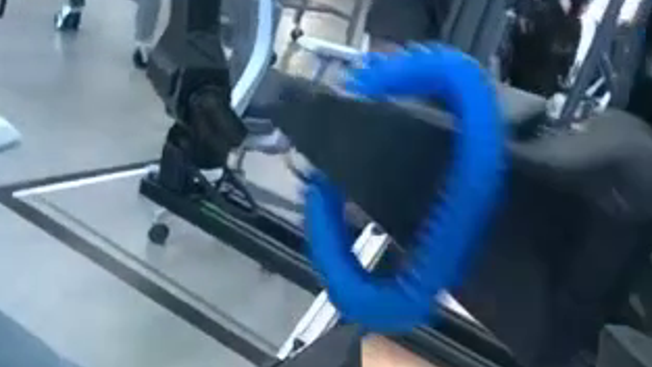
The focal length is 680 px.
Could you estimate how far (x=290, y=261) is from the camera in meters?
0.65

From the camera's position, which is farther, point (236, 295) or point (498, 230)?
point (236, 295)

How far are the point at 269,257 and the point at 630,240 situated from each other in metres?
0.54

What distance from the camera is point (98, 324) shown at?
184.7 cm

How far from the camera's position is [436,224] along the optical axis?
12.7cm

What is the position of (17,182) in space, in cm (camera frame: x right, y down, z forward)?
(-101.7, 0.4, 244.6)

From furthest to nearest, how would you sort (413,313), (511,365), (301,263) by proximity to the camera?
(301,263)
(511,365)
(413,313)

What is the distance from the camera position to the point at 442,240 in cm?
12.5

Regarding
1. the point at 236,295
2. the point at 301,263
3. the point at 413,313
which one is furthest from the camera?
the point at 236,295

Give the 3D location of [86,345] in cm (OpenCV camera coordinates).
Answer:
(-58.6, 40.4, 175.1)

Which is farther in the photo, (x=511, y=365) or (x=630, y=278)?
(x=511, y=365)

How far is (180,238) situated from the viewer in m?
2.41

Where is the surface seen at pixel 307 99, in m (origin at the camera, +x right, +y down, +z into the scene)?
(-0.003, -0.017, 0.144)

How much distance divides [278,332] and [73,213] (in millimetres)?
853

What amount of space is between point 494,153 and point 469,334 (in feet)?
1.69

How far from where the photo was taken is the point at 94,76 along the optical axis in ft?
12.27

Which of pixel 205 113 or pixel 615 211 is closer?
pixel 615 211

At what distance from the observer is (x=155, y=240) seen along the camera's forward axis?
2.35 metres

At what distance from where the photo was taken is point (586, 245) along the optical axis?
141 mm

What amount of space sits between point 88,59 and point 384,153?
161.12 inches

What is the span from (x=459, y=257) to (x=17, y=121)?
120.10 inches

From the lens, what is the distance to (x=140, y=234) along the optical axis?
2366mm

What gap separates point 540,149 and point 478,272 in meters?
0.03
